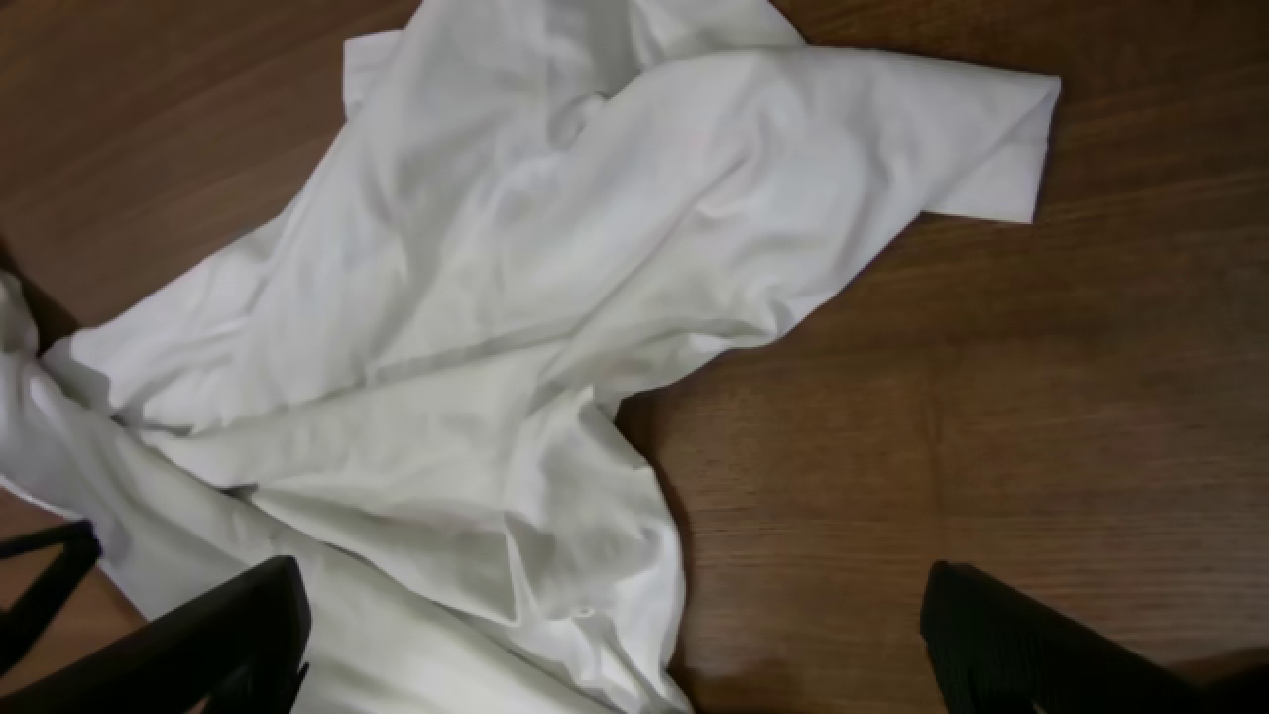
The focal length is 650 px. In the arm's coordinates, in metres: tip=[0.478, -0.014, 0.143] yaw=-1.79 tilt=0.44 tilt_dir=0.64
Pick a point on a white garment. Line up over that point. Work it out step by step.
White garment: at (609, 185)
Where the gripper would land: (770, 393)
Offset right in the image ≈ -0.064 m
Offset up in the image ≈ 0.077 m
Image right, in the arm's axes = (cos(yaw), sin(yaw)) = (cos(-1.79), sin(-1.79)) = (-0.217, -0.976)
Image up, in the arm's axes = (-sin(yaw), cos(yaw)) = (0.976, -0.217)
Move = offset right × image right + offset up × image up = -0.064 × (-0.217, -0.976) + 0.077 × (0.976, -0.217) = (0.089, 0.046) m
Goal = tip + move = (0.478, -0.014) + (0.089, 0.046) = (0.567, 0.032) m
Distance to move = √(0.089² + 0.046²) = 0.100 m
Lined up before the move (within 0.02 m)? 0.100 ≥ 0.02, so no
